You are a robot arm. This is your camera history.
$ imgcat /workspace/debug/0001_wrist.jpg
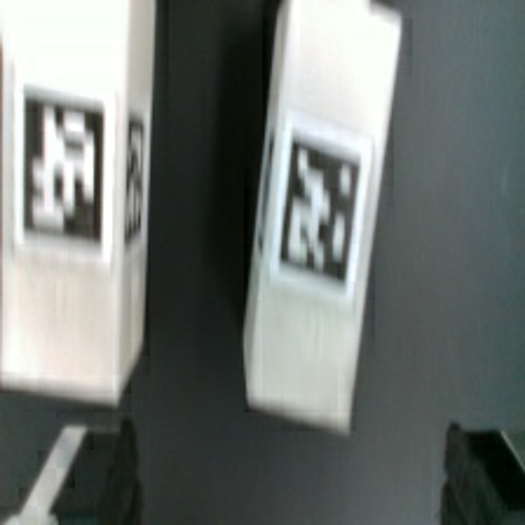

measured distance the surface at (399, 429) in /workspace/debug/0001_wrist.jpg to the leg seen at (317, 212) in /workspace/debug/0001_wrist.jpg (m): 0.070
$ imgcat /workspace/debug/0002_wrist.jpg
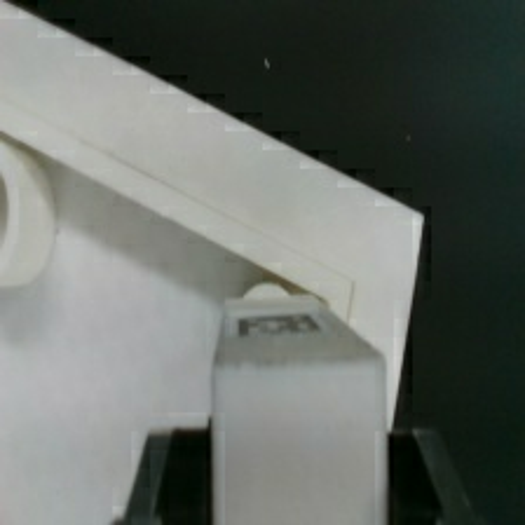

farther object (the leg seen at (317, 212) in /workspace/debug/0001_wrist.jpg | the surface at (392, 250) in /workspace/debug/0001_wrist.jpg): surface at (392, 250) in /workspace/debug/0001_wrist.jpg
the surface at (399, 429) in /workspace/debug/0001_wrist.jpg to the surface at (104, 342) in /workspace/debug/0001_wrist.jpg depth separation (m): 0.043
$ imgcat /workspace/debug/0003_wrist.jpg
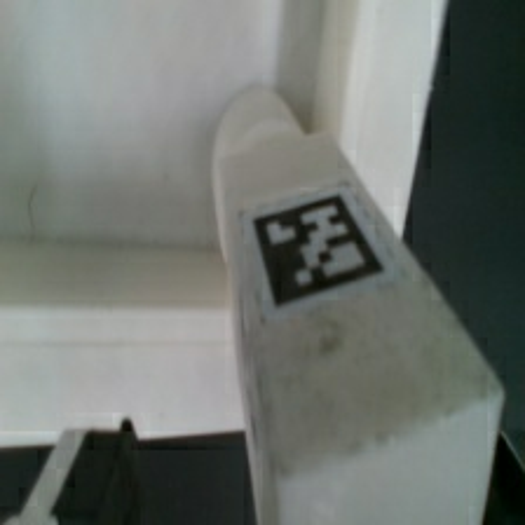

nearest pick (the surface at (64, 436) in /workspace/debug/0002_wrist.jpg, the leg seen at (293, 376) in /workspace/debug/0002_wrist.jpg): leg seen at (293, 376) in /workspace/debug/0002_wrist.jpg
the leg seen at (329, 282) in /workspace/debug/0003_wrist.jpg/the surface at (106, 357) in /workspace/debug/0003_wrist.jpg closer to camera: leg seen at (329, 282) in /workspace/debug/0003_wrist.jpg
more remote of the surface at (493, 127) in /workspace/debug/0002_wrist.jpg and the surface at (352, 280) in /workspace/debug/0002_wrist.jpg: surface at (493, 127) in /workspace/debug/0002_wrist.jpg
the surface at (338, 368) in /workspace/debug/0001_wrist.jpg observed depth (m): 0.106
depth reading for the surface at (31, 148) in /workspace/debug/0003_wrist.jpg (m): 0.119
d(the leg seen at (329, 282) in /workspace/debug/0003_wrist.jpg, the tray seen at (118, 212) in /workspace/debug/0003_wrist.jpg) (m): 0.091
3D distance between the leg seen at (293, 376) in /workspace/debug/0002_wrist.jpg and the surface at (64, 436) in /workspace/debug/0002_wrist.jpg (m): 0.137
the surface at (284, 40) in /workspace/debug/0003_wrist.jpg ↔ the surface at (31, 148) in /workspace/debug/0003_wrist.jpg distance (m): 0.085
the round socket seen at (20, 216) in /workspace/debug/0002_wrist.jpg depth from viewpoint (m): 0.142
